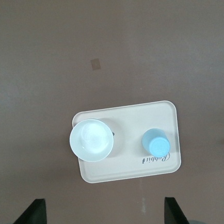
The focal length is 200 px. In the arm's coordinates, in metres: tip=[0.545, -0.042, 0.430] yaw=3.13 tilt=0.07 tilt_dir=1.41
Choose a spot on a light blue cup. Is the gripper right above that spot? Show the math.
Light blue cup: pixel (156, 143)
Going straight down, the gripper lands at: (116, 124)
Offset right in the image ≈ 0.102 m
Offset up in the image ≈ -0.038 m
Image right, in the arm's axes = (cos(yaw), sin(yaw)) = (cos(3.13), sin(3.13)) = (-1.000, 0.012)
Image up, in the arm's axes = (-sin(yaw), cos(yaw)) = (-0.012, -1.000)
Move = offset right × image right + offset up × image up = 0.102 × (-1.000, 0.012) + (-0.038) × (-0.012, -1.000) = (-0.102, 0.039) m
New position = tip + move = (0.545, -0.042) + (-0.102, 0.039) = (0.443, -0.003) m
Distance to move = √((-0.102)² + 0.039²) = 0.109 m
Lined up (within 0.02 m)? 0.109 ≥ 0.02, so no
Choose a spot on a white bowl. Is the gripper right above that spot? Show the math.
White bowl: pixel (92, 141)
Going straight down, the gripper lands at: (116, 124)
Offset right in the image ≈ -0.073 m
Offset up in the image ≈ -0.047 m
Image right, in the arm's axes = (cos(yaw), sin(yaw)) = (cos(3.13), sin(3.13)) = (-1.000, 0.012)
Image up, in the arm's axes = (-sin(yaw), cos(yaw)) = (-0.012, -1.000)
Move = offset right × image right + offset up × image up = -0.073 × (-1.000, 0.012) + (-0.047) × (-0.012, -1.000) = (0.074, 0.046) m
New position = tip + move = (0.545, -0.042) + (0.074, 0.046) = (0.619, 0.004) m
Distance to move = √(0.074² + 0.046²) = 0.087 m
Lined up (within 0.02 m)? 0.087 ≥ 0.02, so no
